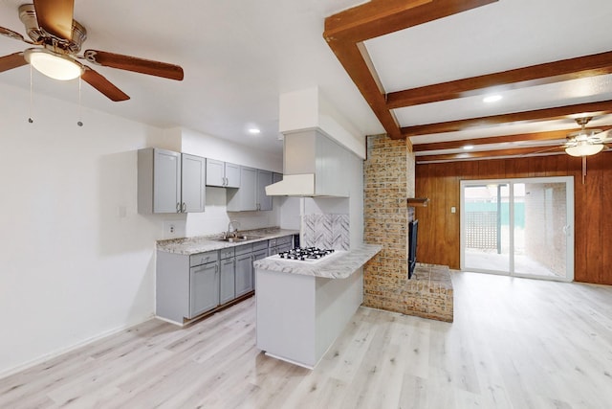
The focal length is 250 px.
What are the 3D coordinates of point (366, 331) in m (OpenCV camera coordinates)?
(0.73, 1.53, 3.02)

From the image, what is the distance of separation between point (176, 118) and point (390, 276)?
142 inches

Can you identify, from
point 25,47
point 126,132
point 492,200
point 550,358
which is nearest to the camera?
point 25,47

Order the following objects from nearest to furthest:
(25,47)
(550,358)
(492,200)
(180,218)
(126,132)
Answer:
(25,47)
(550,358)
(126,132)
(180,218)
(492,200)

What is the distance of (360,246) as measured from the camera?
359 centimetres

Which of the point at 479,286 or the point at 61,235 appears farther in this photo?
the point at 479,286

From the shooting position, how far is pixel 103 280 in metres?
2.93

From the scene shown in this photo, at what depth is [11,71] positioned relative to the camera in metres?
2.07

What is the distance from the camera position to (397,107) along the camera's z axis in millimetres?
2453

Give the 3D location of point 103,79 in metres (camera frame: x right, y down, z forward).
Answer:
(-1.35, -0.84, 1.68)

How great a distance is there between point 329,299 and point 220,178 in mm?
2594

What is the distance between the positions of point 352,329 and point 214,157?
3187mm

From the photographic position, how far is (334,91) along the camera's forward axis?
2.35m

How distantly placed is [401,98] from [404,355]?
2.55m

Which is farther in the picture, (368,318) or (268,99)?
(368,318)

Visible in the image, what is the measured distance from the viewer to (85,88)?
2.38 m

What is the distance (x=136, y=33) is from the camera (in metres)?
1.61

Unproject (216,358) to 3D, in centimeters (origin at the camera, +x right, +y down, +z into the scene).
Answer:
(-89, 153, 249)

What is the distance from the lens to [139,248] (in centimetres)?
328

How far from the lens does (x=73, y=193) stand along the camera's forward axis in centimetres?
270

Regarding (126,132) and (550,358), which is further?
(126,132)

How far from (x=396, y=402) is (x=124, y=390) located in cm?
220

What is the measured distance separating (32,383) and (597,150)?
6.52 meters
